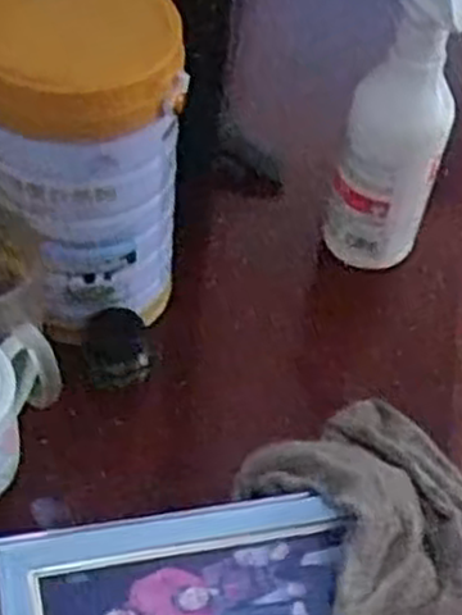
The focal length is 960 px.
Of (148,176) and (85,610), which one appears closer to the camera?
(85,610)

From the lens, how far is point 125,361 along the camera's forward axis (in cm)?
96.2

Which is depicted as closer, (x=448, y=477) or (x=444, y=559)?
(x=444, y=559)

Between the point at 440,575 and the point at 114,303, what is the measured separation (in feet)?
0.92

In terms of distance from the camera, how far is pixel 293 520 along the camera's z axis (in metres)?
0.55

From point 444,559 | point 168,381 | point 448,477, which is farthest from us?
point 168,381

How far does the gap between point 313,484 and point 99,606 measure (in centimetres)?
15.1

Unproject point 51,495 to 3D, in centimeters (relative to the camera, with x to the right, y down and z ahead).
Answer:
(-19.2, 20.1, 100.8)

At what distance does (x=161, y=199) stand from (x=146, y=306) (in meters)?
0.09

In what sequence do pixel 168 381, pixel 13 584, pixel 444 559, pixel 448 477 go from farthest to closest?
pixel 168 381 → pixel 448 477 → pixel 444 559 → pixel 13 584

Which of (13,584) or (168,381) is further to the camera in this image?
(168,381)

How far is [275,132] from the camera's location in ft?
2.98

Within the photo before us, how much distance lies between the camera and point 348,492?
551 millimetres

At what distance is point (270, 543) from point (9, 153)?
27.3cm

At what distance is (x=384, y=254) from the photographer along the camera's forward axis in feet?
2.40

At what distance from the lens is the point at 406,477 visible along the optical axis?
595 millimetres

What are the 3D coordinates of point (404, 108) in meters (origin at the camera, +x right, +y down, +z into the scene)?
(0.111, -0.126, 0.654)

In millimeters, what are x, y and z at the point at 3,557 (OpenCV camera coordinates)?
(-127, 139, 515)

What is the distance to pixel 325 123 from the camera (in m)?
0.92

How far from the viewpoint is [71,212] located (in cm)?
59.2

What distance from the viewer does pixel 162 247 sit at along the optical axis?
25.50 inches

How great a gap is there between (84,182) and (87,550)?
215 millimetres

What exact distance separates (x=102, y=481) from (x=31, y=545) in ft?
1.63
